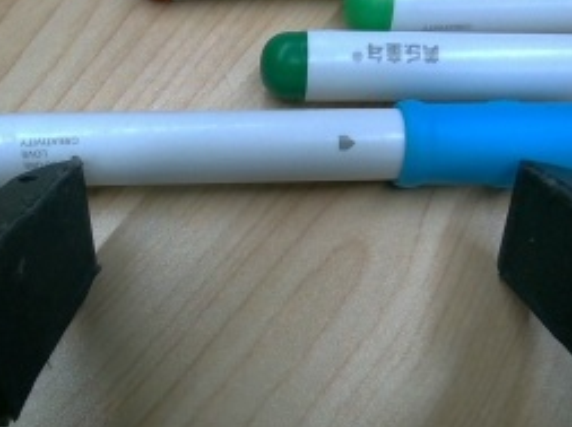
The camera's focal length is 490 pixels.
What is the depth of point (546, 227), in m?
0.077
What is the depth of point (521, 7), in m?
0.111
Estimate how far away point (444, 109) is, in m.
0.096
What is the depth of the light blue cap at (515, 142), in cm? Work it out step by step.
True size ≈ 1.4 cm
Opposite edges: (515, 102), (515, 170)
Size in pixels = 170 − 102 = 68 px
Distance from the camera = focal length × true size ÷ size in pixels = 490 × 1.4 ÷ 68 = 10.1 cm
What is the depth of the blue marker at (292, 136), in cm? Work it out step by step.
True size ≈ 1.3 cm
Opposite edges: (292, 111), (292, 179)
Size in pixels = 179 − 111 = 68 px
Distance from the camera = focal length × true size ÷ size in pixels = 490 × 1.3 ÷ 68 = 9.4 cm
